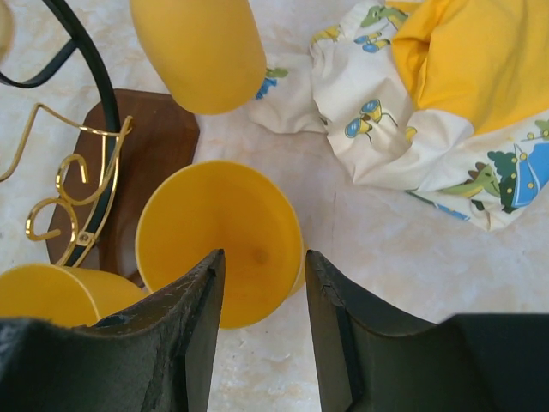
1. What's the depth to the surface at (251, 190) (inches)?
Somewhere near 7.3 in.
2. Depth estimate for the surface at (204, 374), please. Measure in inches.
Roughly 4.0 in from the viewpoint.
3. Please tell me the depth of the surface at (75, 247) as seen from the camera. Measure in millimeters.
Roughly 312 mm.
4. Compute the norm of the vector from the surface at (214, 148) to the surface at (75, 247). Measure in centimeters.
Best guess: 16.4 cm.
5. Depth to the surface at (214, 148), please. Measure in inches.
I'd say 14.0 in.
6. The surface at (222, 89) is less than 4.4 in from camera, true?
no
